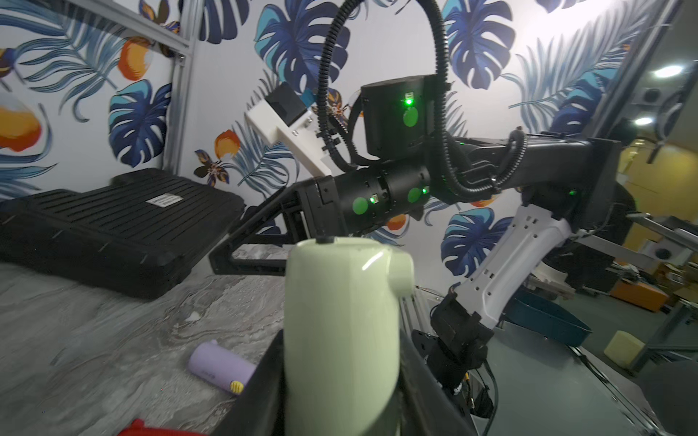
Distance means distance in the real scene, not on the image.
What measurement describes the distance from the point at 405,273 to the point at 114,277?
481 mm

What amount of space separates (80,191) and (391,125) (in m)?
0.643

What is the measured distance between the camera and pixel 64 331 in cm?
31.4

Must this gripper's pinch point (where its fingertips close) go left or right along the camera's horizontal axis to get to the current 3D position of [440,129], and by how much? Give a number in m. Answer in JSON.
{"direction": "right", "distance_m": 0.089}

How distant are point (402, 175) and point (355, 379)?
0.620 ft

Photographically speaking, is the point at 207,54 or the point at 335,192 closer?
the point at 335,192

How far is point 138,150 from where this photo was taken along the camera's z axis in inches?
23.92

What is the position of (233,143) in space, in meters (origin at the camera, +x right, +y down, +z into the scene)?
(-0.305, -0.163, 0.677)

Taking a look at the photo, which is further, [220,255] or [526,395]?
[526,395]

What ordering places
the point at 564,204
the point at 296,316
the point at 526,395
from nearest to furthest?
the point at 296,316 → the point at 564,204 → the point at 526,395

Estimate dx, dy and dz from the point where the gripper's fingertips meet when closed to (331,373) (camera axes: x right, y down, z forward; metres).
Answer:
(-0.004, -0.008, -0.029)

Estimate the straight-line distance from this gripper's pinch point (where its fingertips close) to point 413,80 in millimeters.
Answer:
205

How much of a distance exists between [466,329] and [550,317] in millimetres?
496

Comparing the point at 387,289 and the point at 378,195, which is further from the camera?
the point at 378,195

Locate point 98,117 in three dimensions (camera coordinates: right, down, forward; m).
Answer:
(-0.498, -0.168, 0.494)

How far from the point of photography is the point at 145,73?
1.846 ft

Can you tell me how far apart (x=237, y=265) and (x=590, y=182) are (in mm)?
443

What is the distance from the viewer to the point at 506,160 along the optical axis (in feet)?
0.890

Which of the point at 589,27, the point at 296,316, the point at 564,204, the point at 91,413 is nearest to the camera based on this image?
the point at 296,316

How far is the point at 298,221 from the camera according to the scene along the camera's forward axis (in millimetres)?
191

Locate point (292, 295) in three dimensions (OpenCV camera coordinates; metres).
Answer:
(-0.016, 0.025, 0.074)

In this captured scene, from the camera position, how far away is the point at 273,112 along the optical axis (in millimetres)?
230

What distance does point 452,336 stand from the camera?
1.306 ft

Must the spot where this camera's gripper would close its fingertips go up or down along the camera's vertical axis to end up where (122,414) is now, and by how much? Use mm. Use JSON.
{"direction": "down", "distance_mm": 162}

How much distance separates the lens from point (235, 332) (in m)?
0.402

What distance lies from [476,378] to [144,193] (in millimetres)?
751

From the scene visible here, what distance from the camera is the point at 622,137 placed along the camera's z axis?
529mm
